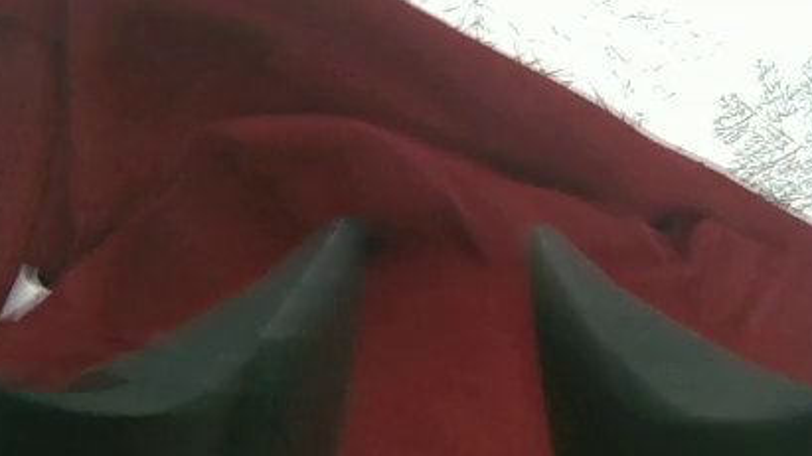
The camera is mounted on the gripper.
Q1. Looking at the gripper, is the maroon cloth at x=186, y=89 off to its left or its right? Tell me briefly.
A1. From what I can see, left.

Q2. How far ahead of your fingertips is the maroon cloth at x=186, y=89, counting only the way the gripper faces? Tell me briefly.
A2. About 6.0 centimeters, forward only.

